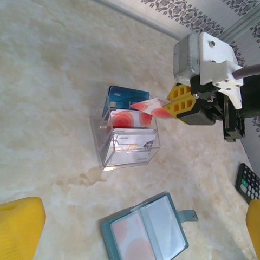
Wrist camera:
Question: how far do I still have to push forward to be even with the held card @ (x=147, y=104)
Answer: approx. 21.0 centimetres

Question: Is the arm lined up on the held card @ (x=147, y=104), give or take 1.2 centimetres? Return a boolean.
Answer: false

